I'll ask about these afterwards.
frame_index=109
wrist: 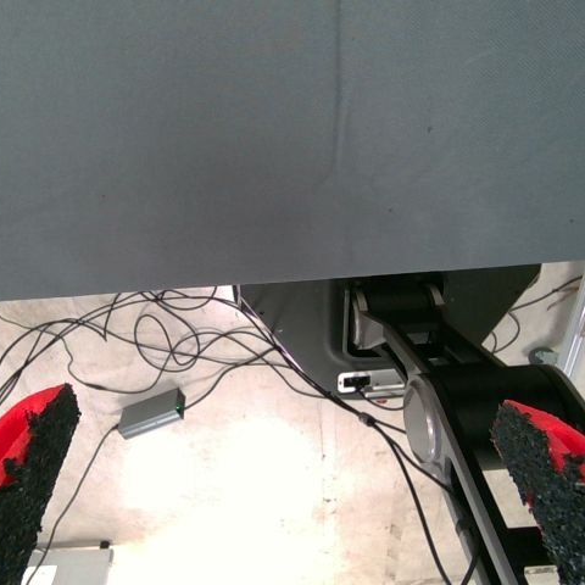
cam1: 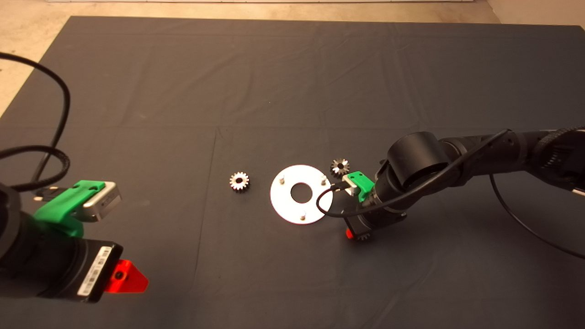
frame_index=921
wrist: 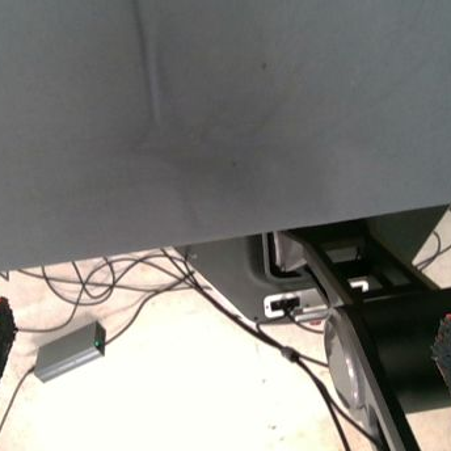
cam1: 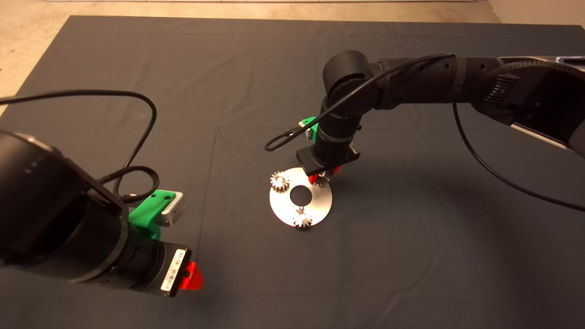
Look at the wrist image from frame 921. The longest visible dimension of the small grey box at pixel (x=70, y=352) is 0.22 m.
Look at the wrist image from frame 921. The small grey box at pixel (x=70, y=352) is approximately 0.10 m in width.
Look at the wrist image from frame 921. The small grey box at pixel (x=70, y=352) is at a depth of 1.42 m.
